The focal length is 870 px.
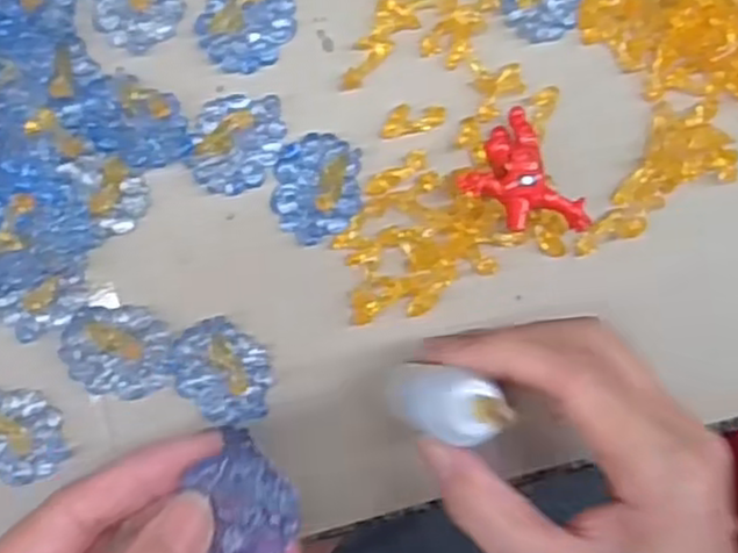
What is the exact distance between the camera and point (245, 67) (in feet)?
1.010

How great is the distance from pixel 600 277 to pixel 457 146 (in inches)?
2.88

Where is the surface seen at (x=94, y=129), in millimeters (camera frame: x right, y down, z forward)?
(-92, -49, 289)

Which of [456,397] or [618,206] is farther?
[618,206]

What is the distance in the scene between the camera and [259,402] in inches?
11.98

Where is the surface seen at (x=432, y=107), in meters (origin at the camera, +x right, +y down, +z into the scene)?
(0.023, -0.062, 0.317)

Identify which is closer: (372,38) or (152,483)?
(152,483)

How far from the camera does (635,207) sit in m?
0.327

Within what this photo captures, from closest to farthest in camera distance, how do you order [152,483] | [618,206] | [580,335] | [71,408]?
[152,483], [580,335], [71,408], [618,206]

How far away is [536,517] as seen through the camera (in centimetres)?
25.6

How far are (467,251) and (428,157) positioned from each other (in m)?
0.038

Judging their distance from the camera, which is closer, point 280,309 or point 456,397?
point 456,397

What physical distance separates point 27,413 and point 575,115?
0.748 feet

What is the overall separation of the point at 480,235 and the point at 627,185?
0.061 meters

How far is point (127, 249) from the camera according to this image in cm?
30.3

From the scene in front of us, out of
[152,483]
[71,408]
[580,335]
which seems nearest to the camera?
[152,483]

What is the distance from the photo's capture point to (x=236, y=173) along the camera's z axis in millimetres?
305

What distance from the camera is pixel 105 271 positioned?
0.301 m

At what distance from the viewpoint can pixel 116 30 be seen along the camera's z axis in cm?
30.2

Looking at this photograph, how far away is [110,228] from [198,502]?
0.109m

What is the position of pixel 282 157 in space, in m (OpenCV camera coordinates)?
(-0.031, -0.042, 0.308)

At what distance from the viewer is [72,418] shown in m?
0.296

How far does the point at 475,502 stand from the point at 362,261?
0.313ft
